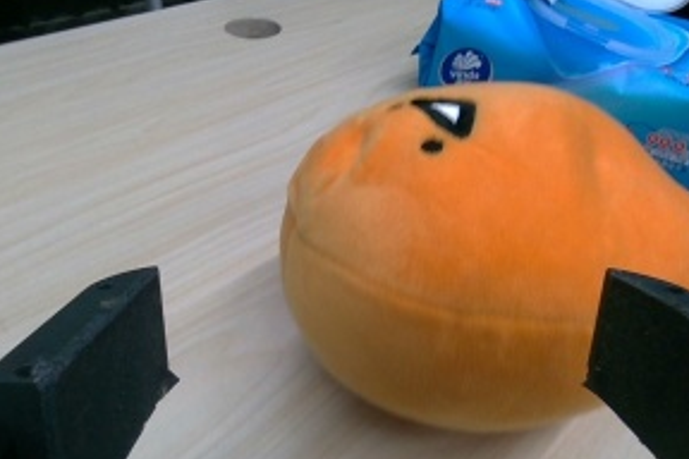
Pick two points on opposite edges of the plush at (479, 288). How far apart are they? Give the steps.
Physical span ~ 11.0 cm
Opposite edges: (390, 413), (604, 116)
Span in pixels = sqrt((604 - 390)**2 + (413 - 116)**2) = 366 px
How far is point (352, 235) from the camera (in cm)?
13.6
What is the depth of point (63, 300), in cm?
22.7
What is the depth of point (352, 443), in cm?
18.7
